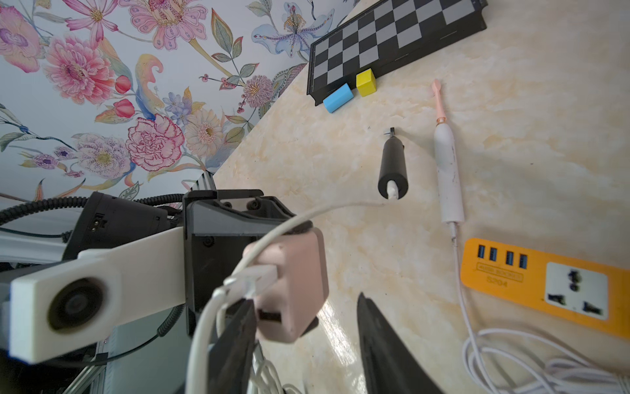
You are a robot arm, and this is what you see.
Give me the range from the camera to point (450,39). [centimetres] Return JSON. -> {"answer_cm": 35.5}
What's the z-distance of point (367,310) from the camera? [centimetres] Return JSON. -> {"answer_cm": 8.8}
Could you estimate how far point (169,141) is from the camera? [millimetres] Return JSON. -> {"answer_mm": 603}
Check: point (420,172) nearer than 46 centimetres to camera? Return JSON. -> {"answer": true}
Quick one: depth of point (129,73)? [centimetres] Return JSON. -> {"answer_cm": 48.6}
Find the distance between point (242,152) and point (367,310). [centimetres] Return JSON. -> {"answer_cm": 57.9}
